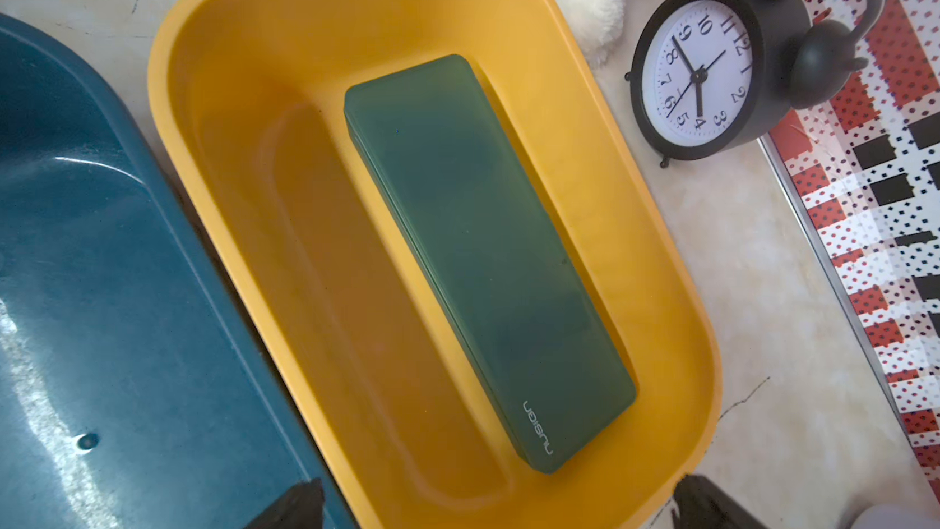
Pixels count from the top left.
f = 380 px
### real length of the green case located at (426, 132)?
19.7 cm

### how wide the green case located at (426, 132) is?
7.1 cm

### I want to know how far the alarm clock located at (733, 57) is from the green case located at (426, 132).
17.0 cm

